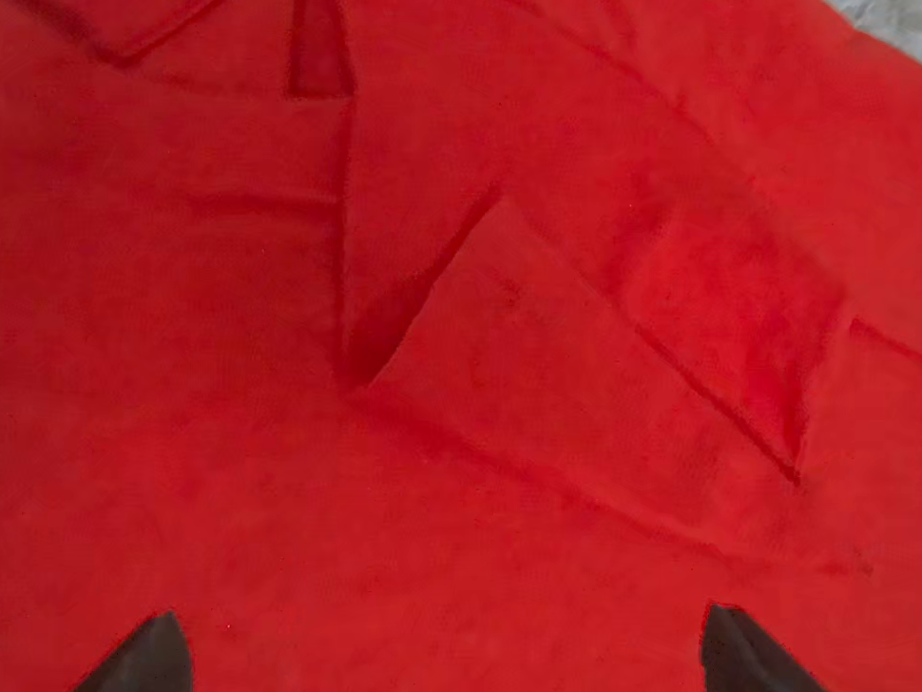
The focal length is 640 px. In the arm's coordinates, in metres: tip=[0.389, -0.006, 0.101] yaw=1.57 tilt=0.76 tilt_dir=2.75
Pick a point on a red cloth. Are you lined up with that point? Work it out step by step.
Red cloth: pixel (500, 301)
Where the gripper would land if it went straight down: (333, 563)
Gap right in the image ≈ 0.048 m
Gap up in the image ≈ 0.069 m
Image right, in the arm's axes = (cos(yaw), sin(yaw)) = (cos(1.57), sin(1.57)) = (0.001, 1.000)
Image up, in the arm's axes = (-sin(yaw), cos(yaw)) = (-1.000, 0.001)
Move = gap right × image right + gap up × image up = 0.048 × (0.001, 1.000) + 0.069 × (-1.000, 0.001) = (-0.069, 0.048) m
Goal = tip + move = (0.389, -0.006) + (-0.069, 0.048) = (0.320, 0.042) m
Distance to move = √((-0.069)² + 0.048²) = 0.084 m
Lined up (within 0.02 m)? 0.084 ≥ 0.02, so no
